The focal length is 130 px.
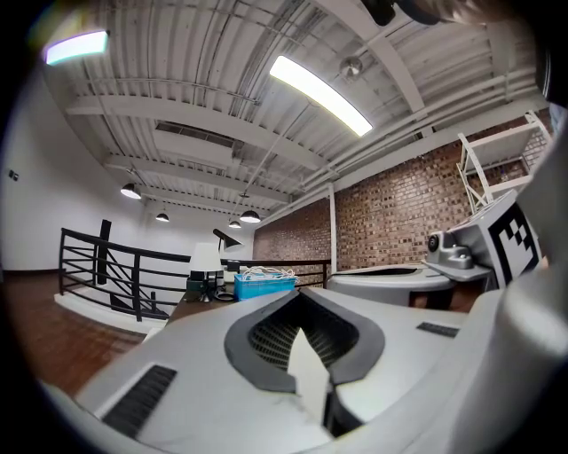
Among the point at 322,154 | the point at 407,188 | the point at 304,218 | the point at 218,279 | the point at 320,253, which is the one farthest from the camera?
the point at 304,218

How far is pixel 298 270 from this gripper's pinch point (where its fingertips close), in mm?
3090

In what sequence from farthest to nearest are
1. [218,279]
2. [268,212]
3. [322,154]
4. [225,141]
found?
1. [268,212]
2. [322,154]
3. [225,141]
4. [218,279]

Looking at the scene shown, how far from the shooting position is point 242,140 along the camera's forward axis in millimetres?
1696

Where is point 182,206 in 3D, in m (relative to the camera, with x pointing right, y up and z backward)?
(-4.031, 0.681, -4.165)

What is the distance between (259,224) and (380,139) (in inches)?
190.72

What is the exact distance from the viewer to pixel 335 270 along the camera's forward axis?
2.17m

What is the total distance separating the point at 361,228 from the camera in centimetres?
201.7

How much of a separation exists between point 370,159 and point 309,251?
7.197 feet

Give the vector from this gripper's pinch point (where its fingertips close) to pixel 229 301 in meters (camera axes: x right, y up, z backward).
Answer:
(-0.396, -0.433, -0.626)

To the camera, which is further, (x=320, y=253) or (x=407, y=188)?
(x=320, y=253)

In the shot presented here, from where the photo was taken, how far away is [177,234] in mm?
3965

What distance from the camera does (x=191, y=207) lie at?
4.33 metres

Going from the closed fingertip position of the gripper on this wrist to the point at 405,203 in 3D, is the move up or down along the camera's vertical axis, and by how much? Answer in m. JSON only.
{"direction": "up", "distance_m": 0.339}

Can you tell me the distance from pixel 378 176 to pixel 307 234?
6.224 feet

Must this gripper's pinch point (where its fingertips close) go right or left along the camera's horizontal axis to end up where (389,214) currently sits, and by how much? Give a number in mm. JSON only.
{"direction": "right", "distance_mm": 1403}

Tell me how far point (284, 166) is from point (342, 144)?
4.020 feet

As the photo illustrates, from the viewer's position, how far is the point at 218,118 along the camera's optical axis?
1.43 m

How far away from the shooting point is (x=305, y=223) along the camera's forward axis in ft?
10.54

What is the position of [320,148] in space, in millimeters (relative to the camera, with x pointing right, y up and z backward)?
(534, 1358, -2174)

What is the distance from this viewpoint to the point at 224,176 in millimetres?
3042

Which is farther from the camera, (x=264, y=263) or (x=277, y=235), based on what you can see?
(x=277, y=235)

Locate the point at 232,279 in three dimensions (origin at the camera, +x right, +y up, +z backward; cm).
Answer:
(-56.8, -53.7, -118.0)

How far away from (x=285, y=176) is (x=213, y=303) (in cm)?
264.4

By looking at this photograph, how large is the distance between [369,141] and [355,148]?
0.23 metres

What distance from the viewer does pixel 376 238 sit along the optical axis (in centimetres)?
178.4

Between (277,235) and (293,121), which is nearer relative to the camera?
(293,121)
